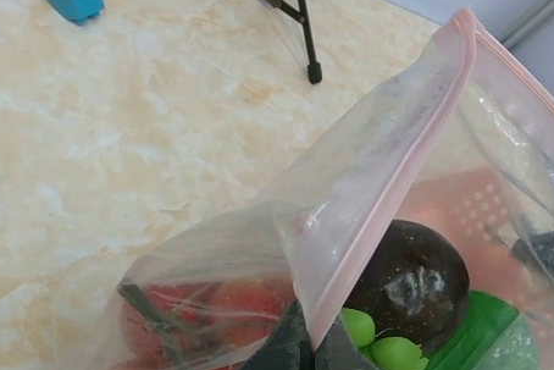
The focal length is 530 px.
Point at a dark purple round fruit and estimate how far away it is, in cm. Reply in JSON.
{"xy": [411, 286], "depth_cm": 21.4}
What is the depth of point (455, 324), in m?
0.221
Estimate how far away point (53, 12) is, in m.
0.431
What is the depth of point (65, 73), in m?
0.412
